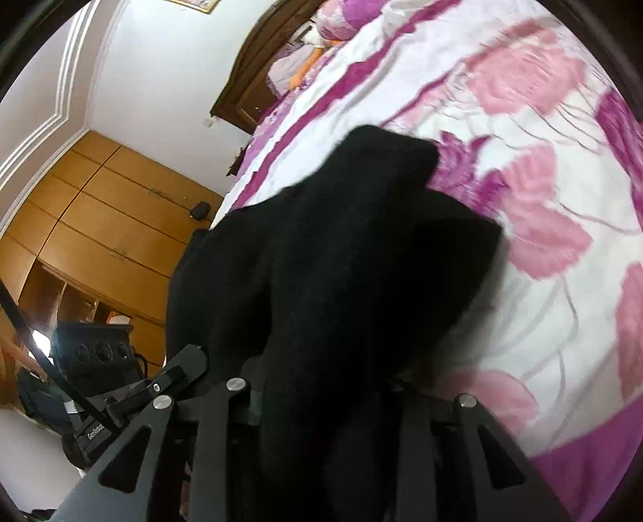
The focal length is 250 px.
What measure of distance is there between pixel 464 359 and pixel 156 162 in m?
3.089

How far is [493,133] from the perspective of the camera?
0.096 m

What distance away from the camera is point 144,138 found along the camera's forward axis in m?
1.935

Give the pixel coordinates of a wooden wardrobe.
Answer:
[88, 240]

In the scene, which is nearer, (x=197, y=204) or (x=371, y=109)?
(x=371, y=109)

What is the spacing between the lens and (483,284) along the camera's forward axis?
8.7 cm

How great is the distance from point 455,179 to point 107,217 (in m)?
2.549

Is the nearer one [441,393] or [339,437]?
[339,437]

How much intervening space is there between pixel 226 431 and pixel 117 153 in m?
3.130

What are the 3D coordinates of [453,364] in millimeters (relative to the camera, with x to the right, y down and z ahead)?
(61, 38, 87)

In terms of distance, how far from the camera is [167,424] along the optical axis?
5.4cm

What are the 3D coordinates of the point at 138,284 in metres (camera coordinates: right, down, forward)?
(-1.482, 0.081, 1.742)

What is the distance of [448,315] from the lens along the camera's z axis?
0.085 m

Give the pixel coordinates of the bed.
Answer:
(542, 160)

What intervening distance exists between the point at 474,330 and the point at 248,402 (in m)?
0.093

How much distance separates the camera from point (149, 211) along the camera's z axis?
1983 millimetres

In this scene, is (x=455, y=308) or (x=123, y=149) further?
(x=123, y=149)

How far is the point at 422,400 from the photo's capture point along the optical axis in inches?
2.59

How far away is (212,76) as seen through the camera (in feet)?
4.824
